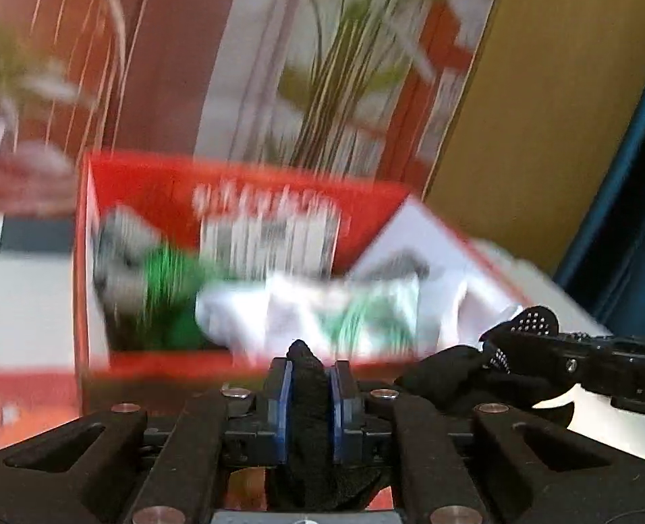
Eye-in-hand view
Which is closer: the red strawberry box at pixel column 249, row 186, the black glove at pixel column 309, row 444? -> black glove
What depth would a depth sensor at the camera report for the surface at column 443, row 504 in cm? Roughly is fine. -> 6
I'd like the distance from the camera to the surface at column 398, row 108. Report lengths in cm. Roughly is fine. -> 74
From the camera, how far is the surface at column 57, row 283 in cm? Roughly is fine. -> 41
